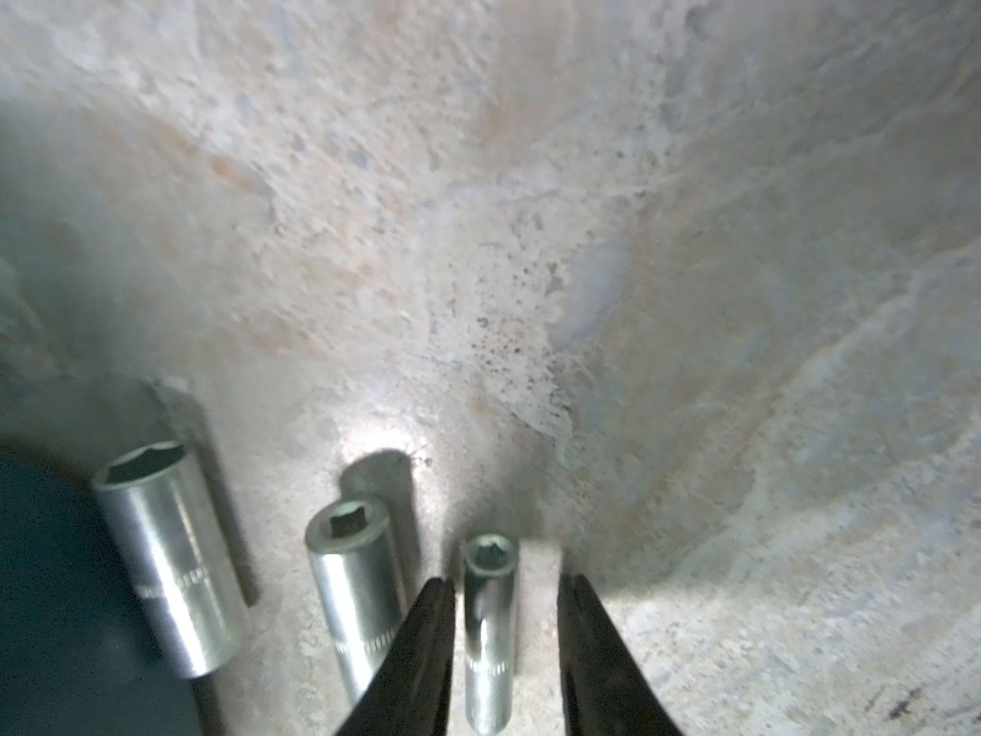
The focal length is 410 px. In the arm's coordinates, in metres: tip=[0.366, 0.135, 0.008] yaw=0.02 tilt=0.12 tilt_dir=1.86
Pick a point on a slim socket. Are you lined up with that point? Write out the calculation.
Slim socket: pixel (489, 630)
Spot straight below the gripper: (498, 599)
Error right in the image ≈ -0.002 m
Error up in the image ≈ 0.001 m
Image right, in the arm's axes = (cos(yaw), sin(yaw)) = (cos(0.02), sin(0.02)) = (1.000, 0.020)
Image up, in the arm's axes = (-sin(yaw), cos(yaw)) = (-0.020, 1.000)
Move = error right × image right + error up × image up = -0.002 × (1.000, 0.020) + 0.001 × (-0.020, 1.000) = (-0.002, 0.001) m
New position = tip + move = (0.366, 0.135) + (-0.002, 0.001) = (0.364, 0.136) m
Length of the move = √((-0.002)² + 0.001²) = 0.002 m
Lined up (within 0.02 m)? 0.002 < 0.02, so yes
